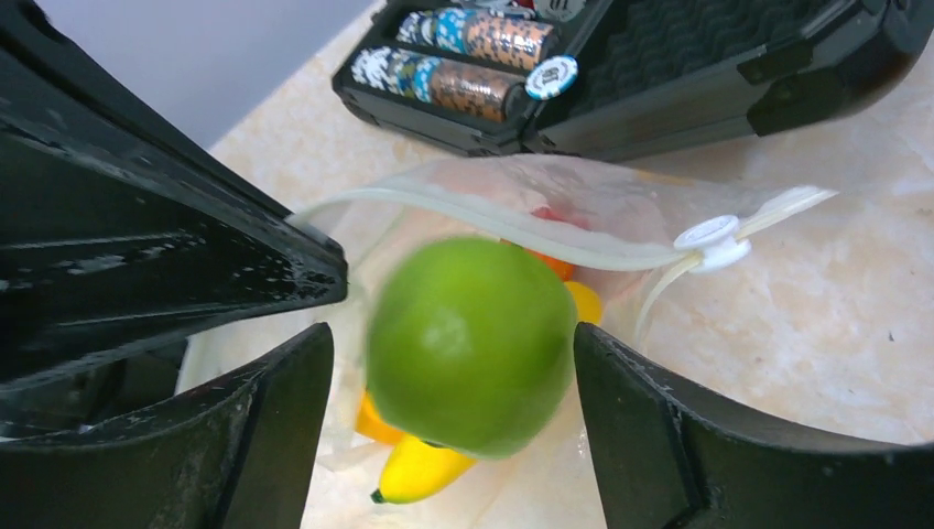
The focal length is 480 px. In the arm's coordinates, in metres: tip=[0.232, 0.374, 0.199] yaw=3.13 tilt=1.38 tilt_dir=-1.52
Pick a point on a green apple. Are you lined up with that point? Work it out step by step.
Green apple: at (475, 313)
Going straight down, the gripper lands at: (454, 333)
Offset right in the picture ≈ 0.010 m
Offset up in the picture ≈ 0.001 m
Picture right, in the arm's axes = (cos(yaw), sin(yaw)) = (cos(3.13), sin(3.13)) = (-1.000, 0.012)
Picture up, in the arm's axes = (-sin(yaw), cos(yaw)) = (-0.012, -1.000)
Move = offset right × picture right + offset up × picture up = 0.010 × (-1.000, 0.012) + 0.001 × (-0.012, -1.000) = (-0.010, -0.001) m
Goal = tip + move = (0.232, 0.374) + (-0.010, -0.001) = (0.222, 0.373) m
Distance to move = √((-0.010)² + (-0.001)²) = 0.010 m
Lined up (within 0.02 m)? 0.010 < 0.02, so yes
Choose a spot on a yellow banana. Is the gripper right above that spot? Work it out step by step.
Yellow banana: at (423, 468)
Going straight down, the gripper lands at: (454, 333)
Offset right in the picture ≈ -0.044 m
Offset up in the picture ≈ -0.031 m
Picture right, in the arm's axes = (cos(yaw), sin(yaw)) = (cos(3.13), sin(3.13)) = (-1.000, 0.012)
Picture up, in the arm's axes = (-sin(yaw), cos(yaw)) = (-0.012, -1.000)
Move = offset right × picture right + offset up × picture up = -0.044 × (-1.000, 0.012) + (-0.031) × (-0.012, -1.000) = (0.044, 0.030) m
Goal = tip + move = (0.232, 0.374) + (0.044, 0.030) = (0.276, 0.404) m
Distance to move = √(0.044² + 0.030²) = 0.053 m
Lined up (within 0.02 m)? 0.053 ≥ 0.02, so no
